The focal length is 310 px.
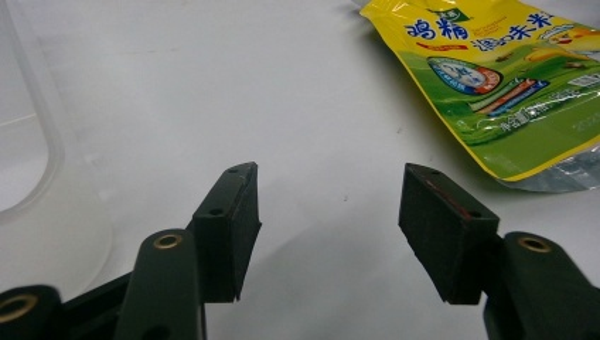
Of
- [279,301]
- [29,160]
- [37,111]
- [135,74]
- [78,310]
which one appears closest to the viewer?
[78,310]

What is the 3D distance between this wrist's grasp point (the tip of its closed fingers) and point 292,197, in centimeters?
2.6

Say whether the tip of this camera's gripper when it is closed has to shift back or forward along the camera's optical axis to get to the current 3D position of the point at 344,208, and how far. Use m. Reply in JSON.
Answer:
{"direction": "forward", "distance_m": 0.019}

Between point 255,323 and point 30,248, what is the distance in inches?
3.64

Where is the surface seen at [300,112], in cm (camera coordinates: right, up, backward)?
(0.0, 3.2, -16.9)

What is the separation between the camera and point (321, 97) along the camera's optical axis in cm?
17.8

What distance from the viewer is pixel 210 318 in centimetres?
10.4

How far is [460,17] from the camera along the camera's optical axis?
0.23 metres

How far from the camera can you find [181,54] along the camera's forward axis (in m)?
0.20

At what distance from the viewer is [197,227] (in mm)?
69

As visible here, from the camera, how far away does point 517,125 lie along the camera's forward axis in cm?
13.1

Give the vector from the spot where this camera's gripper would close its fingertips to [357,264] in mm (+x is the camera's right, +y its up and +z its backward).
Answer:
(12, -28, -4)

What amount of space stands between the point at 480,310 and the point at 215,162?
0.12m

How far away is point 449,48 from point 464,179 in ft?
0.33

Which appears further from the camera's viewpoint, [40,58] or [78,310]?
[40,58]

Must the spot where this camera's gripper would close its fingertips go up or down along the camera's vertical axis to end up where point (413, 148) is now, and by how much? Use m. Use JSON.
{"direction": "up", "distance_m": 0.019}

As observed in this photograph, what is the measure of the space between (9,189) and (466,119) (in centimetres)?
20.8

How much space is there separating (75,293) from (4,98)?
0.14 meters

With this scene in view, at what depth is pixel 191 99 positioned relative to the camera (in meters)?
0.17

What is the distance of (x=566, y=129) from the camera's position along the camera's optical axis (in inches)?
4.77

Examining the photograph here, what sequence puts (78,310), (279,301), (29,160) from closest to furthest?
(78,310)
(279,301)
(29,160)

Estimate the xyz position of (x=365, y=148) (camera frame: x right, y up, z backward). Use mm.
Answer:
(33, 11, -154)

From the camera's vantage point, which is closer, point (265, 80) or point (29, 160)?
point (29, 160)

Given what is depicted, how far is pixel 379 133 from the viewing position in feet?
0.53

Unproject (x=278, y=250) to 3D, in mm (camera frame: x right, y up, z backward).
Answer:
(-9, -31, -120)

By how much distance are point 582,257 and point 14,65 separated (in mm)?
311
